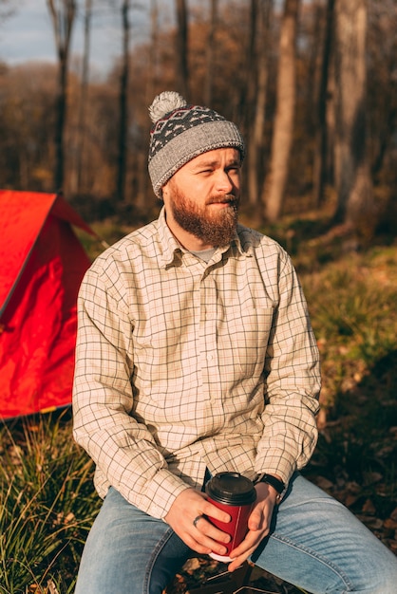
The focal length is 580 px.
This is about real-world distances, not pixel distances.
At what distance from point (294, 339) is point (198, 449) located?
0.58 metres

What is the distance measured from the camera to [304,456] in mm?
2217

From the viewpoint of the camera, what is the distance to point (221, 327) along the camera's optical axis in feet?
7.35

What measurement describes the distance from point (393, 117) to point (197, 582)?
24.4 meters

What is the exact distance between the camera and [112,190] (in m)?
34.5

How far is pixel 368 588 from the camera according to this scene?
5.89 feet

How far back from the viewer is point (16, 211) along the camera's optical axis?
4.05 m

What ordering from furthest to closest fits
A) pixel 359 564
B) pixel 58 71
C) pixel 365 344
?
1. pixel 58 71
2. pixel 365 344
3. pixel 359 564

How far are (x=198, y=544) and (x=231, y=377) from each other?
61 centimetres

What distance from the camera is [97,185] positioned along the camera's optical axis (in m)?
40.2

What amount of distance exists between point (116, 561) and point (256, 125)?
18.7m

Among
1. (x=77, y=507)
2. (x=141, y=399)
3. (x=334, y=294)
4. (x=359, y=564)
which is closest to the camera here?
(x=359, y=564)

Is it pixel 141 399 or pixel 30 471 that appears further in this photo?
pixel 30 471

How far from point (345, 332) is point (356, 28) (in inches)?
259

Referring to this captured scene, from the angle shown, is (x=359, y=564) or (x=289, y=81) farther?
(x=289, y=81)

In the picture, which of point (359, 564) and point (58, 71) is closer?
point (359, 564)

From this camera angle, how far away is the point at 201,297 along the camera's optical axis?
2236mm

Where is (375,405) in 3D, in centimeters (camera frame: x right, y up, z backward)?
(120, -74, -392)

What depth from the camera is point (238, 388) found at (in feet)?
7.34

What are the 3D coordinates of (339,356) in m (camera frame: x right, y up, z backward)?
(1.17, -0.49, -4.80)

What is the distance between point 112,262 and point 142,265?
0.12m

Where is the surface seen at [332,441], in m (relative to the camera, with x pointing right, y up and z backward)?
(0.79, -0.85, -3.40)

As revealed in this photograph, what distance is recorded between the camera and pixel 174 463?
85.4 inches
